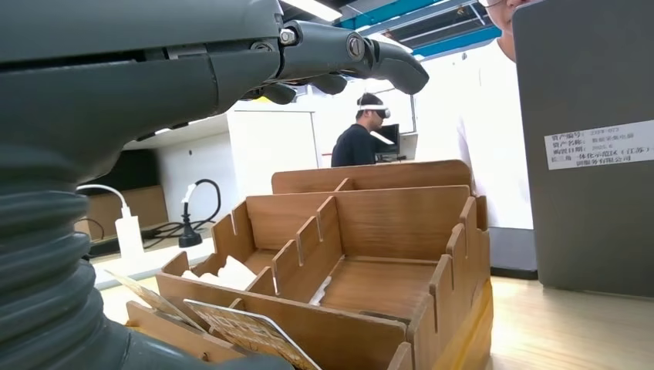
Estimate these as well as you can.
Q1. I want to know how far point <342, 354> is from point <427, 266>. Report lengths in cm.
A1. 9.3 centimetres.

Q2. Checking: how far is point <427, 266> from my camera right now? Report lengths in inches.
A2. 8.3 inches.

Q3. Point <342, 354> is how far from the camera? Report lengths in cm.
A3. 13.9 centimetres.

